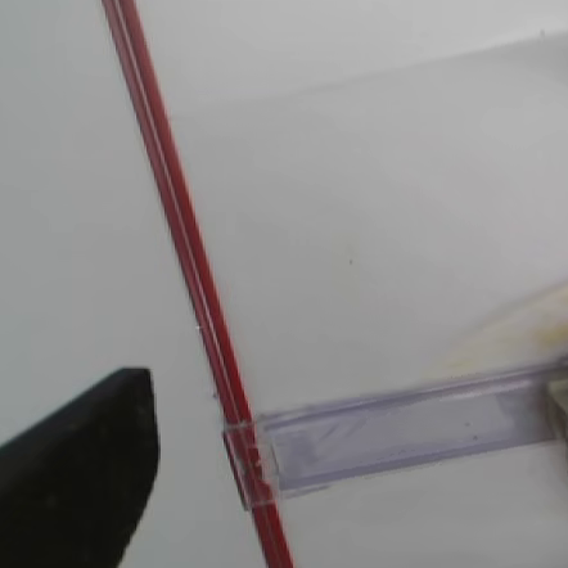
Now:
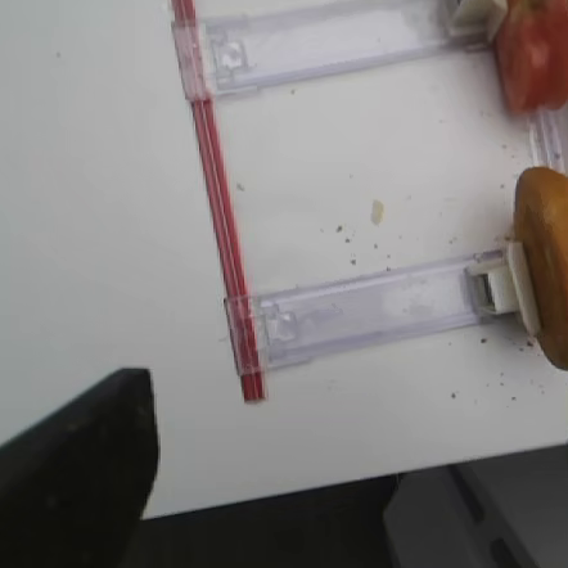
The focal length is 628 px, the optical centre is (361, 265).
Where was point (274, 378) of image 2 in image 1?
out of view
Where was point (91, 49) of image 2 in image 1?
hidden
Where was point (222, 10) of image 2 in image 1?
[279, 401]
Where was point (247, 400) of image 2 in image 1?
out of view
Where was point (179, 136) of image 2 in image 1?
[237, 531]
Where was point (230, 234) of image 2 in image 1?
out of view
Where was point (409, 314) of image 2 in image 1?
out of view
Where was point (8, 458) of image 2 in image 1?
on the gripper
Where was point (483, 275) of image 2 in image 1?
out of view
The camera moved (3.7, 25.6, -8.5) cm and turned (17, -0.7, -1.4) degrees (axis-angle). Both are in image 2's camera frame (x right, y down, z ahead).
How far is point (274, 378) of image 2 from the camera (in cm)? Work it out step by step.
Same point in image 1: out of view, so can't triangulate
Estimated depth ≈ 31.7 cm
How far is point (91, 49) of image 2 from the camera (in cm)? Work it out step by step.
Same point in image 1: hidden, so can't triangulate
Estimated depth ≈ 31.8 cm
